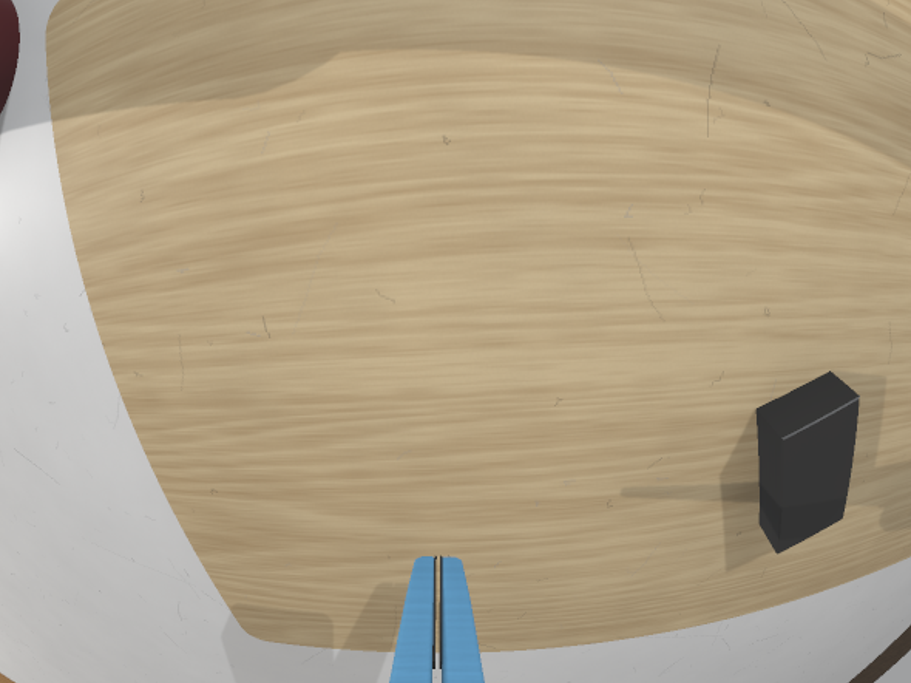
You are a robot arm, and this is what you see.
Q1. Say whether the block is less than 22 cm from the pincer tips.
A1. yes

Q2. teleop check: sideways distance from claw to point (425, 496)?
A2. 0.5 cm to the left

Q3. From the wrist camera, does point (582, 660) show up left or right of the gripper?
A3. right

